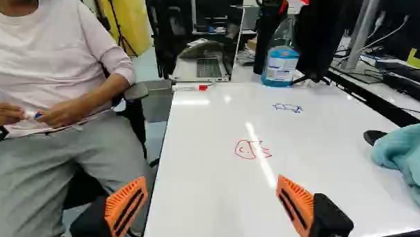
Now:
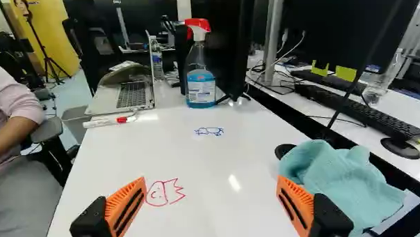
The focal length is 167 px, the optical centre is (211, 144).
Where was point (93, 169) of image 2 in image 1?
[186, 121]
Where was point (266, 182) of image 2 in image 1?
[357, 160]
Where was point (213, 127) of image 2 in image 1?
[290, 104]
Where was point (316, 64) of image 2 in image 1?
[415, 53]
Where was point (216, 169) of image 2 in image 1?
[300, 140]
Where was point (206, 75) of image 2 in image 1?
[291, 52]
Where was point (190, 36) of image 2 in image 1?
[283, 9]
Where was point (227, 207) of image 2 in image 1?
[317, 173]
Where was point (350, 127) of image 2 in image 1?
out of view
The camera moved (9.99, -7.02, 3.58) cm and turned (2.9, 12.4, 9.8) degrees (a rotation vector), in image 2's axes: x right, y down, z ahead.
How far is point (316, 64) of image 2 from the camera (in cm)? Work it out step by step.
Same point in image 1: (415, 53)
Lens distortion: too large to triangulate
Depth ~ 64.6 cm
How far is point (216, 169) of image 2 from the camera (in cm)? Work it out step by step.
Same point in image 1: (300, 140)
Lens distortion: small
With the camera's turn undone = (300, 140) rotated by (-2.9, -12.4, -9.8) degrees = (257, 138)
Disparity in x = 257 - 216 = 41 px
Pixels from centre = 257 - 211 = 46 px
Depth = (focal length * move right - pixels from centre * move ahead) / disparity = (167 * 9.99 - 46 * 3.58) / 41 = (1668.33 - 164.68) / 41 = 1503.65 / 41 = 36.7 cm
